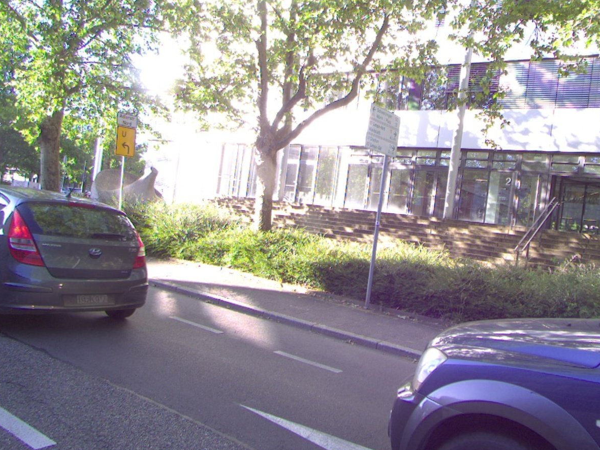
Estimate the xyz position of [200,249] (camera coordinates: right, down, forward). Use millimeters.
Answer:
(-2330, 574, 12445)

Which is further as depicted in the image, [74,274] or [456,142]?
[456,142]

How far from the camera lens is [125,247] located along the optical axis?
614 cm

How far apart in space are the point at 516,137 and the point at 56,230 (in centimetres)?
1886

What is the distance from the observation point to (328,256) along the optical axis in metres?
10.6

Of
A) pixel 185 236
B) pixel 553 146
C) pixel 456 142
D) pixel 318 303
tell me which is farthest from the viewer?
pixel 553 146

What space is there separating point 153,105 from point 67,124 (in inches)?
122

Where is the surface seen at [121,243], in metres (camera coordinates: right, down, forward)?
(-2.00, 0.20, 6.07)

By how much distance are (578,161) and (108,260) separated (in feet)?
76.0

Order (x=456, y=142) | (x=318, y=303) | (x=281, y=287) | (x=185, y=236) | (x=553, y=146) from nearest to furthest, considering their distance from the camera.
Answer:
(x=318, y=303)
(x=281, y=287)
(x=185, y=236)
(x=456, y=142)
(x=553, y=146)

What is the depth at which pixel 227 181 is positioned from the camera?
32.4 metres

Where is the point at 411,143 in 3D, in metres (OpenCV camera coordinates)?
(5.26, -3.70, 23.16)

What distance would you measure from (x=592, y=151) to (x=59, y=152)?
1951 cm

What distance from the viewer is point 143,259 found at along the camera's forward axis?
20.9 feet

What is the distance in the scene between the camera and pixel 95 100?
20.9 m

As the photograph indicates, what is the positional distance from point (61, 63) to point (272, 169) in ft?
33.8

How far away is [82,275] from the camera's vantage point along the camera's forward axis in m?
5.70

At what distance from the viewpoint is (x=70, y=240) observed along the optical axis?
5.65m

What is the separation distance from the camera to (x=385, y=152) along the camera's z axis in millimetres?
8959

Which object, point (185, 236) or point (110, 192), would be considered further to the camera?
point (110, 192)

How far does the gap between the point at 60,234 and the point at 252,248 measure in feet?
19.4

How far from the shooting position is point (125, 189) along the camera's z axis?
1675cm

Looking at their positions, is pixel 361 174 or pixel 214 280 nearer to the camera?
pixel 214 280
